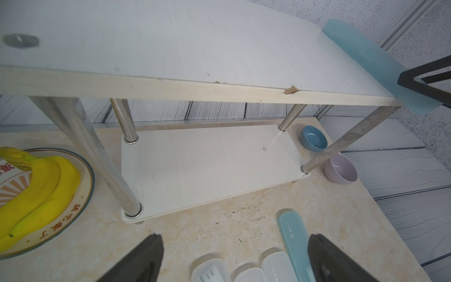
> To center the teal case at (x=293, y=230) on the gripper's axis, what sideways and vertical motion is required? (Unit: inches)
6.7 inches right, then 11.4 inches down
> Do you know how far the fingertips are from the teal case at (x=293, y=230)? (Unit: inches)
approx. 16.0 inches
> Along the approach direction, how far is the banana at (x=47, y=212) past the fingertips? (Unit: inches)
approx. 5.2 inches
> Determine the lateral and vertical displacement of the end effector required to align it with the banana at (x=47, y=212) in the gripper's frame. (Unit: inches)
12.2 inches left, then 4.7 inches down
